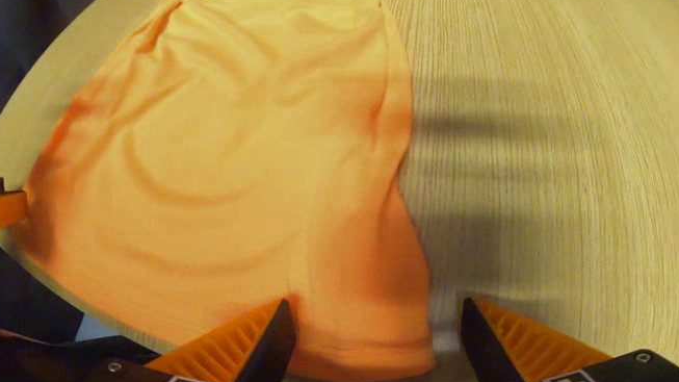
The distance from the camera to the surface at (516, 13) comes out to 8 in.
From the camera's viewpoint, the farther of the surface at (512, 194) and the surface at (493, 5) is the surface at (493, 5).
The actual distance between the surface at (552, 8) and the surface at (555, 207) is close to 8 in.
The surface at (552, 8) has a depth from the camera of 8 in.
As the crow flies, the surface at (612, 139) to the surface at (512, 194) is 3 in.
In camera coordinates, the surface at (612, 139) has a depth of 6 in.
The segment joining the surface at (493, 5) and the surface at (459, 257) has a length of 9 in.
